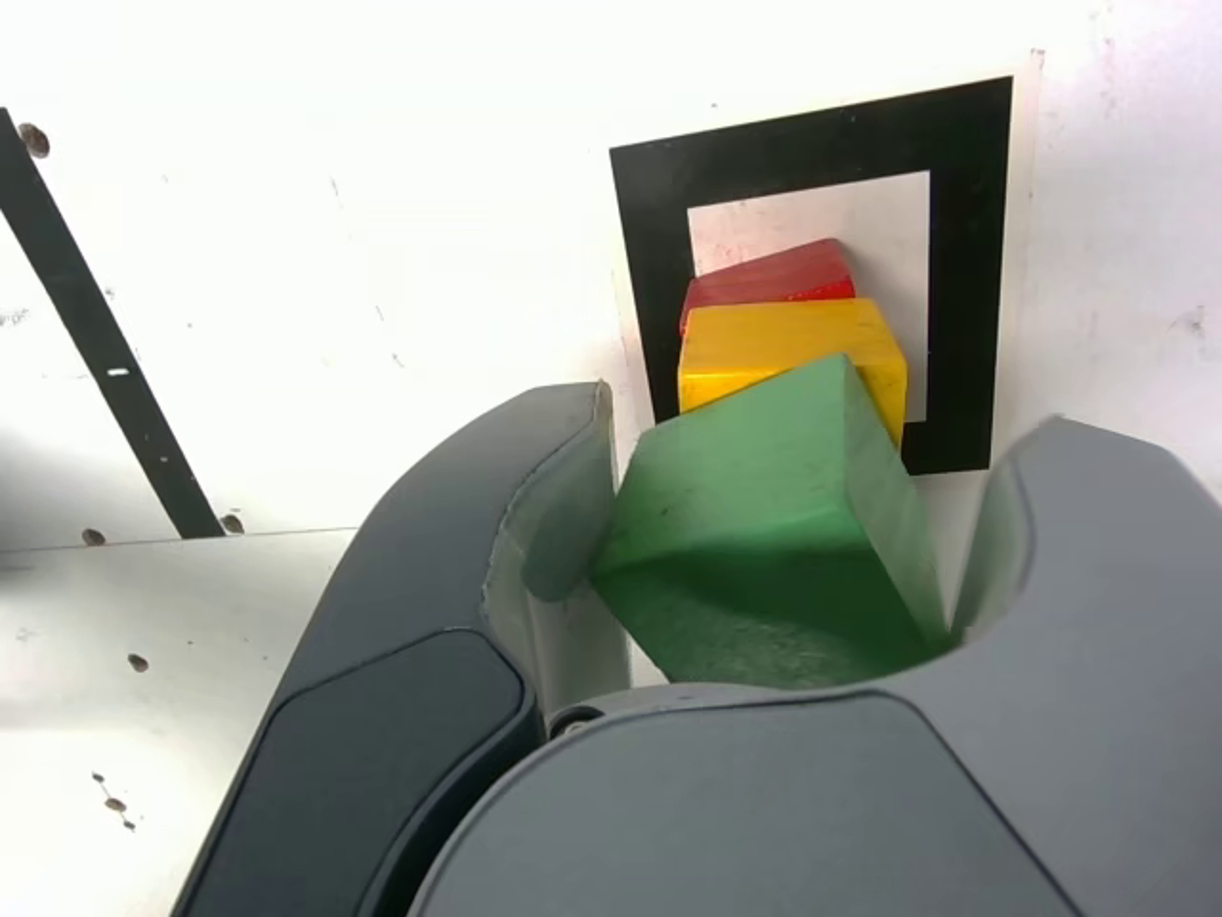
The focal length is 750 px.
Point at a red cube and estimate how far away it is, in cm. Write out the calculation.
Location: (764, 279)
Edge pixels: (685, 302), (849, 265)
Size in pixels = sqrt((849 - 685)**2 + (302 - 265)**2) = 168 px
Real size ~ 3.9 cm
Distance from the camera = focal length * real size / size in pixels = 750 * 3.9 / 168 = 17.4 cm
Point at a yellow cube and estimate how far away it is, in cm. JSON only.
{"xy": [783, 356], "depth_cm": 13.7}
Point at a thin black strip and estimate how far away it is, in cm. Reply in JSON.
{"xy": [96, 344], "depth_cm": 24.8}
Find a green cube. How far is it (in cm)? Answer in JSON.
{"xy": [776, 537], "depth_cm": 10.3}
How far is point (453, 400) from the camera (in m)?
0.238
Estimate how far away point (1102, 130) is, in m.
0.176
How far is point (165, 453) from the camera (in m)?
0.266
